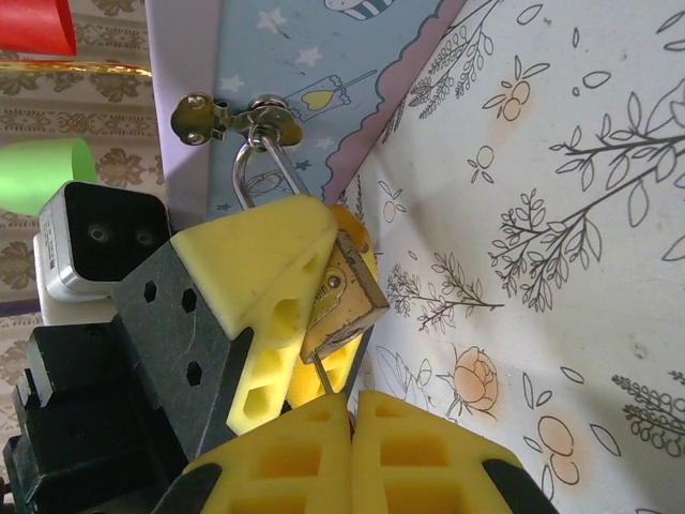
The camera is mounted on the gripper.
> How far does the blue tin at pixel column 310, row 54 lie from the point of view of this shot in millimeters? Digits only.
114
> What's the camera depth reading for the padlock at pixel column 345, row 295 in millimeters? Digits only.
107
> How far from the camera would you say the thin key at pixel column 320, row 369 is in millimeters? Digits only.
121
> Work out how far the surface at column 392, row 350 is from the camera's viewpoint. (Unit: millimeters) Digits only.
154
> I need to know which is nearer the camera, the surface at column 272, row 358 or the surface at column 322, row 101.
surface at column 272, row 358
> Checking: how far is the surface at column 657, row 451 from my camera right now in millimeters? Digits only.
68
